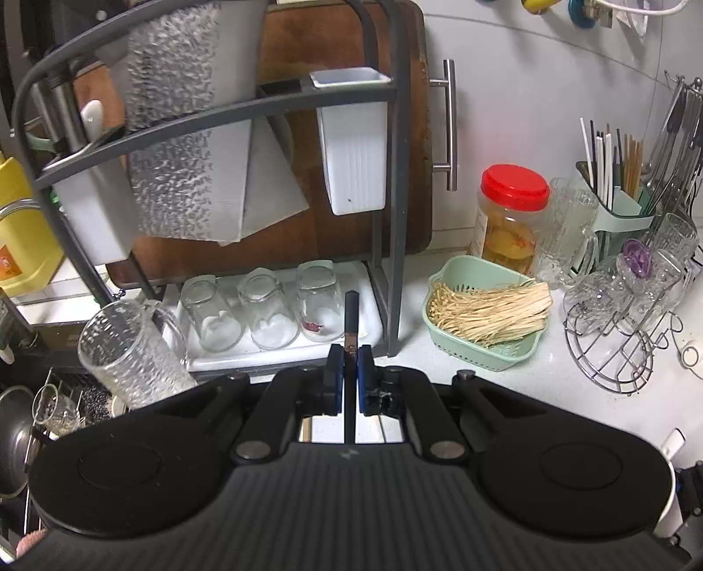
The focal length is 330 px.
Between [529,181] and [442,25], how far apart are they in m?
0.218

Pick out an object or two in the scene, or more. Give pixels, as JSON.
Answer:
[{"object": "dark chopstick", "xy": [351, 316]}]

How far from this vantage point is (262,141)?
0.220 meters

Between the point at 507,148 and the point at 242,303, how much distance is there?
0.403 meters

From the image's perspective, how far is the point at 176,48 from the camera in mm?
146

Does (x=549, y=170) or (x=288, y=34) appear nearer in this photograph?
(x=288, y=34)

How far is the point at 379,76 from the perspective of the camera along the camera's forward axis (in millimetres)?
193

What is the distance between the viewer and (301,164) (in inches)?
12.80

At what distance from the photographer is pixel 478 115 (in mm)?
362

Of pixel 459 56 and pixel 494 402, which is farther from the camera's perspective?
pixel 459 56

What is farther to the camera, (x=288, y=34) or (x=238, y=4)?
(x=288, y=34)

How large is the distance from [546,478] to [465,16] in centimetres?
41.6

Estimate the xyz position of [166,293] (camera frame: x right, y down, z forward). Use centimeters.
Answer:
(-22.8, 2.2, 36.5)

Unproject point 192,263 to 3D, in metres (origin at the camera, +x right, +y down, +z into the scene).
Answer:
(-0.188, -0.015, 0.364)

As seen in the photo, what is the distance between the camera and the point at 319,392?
9.6 cm

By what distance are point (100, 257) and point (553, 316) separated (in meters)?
0.550

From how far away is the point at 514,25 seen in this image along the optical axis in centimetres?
27.5

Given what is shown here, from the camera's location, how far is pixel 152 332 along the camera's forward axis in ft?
0.804
